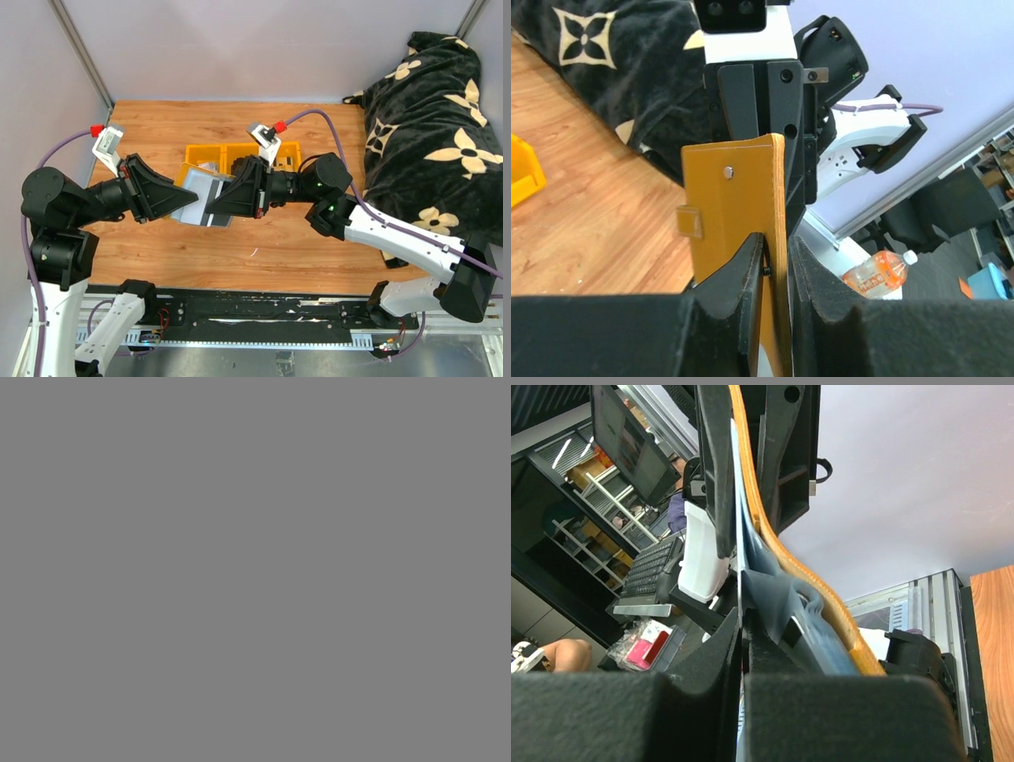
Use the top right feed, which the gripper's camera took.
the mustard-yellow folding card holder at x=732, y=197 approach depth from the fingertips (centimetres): 1.7
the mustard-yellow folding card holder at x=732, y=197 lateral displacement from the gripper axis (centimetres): left: 2.1
